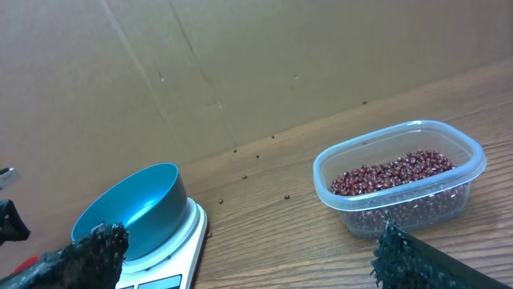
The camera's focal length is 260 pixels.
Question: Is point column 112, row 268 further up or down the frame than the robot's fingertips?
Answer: Down

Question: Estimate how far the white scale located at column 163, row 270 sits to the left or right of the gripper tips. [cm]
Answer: Left 12.2cm

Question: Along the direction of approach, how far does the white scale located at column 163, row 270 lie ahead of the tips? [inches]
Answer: 6.6in

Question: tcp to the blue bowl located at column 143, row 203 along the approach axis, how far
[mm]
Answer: 301mm

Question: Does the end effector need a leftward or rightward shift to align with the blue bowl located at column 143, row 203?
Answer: Left

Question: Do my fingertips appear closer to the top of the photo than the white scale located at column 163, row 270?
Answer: Yes

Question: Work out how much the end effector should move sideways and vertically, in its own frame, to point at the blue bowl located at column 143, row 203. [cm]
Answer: Left 20.0cm / down 21.7cm

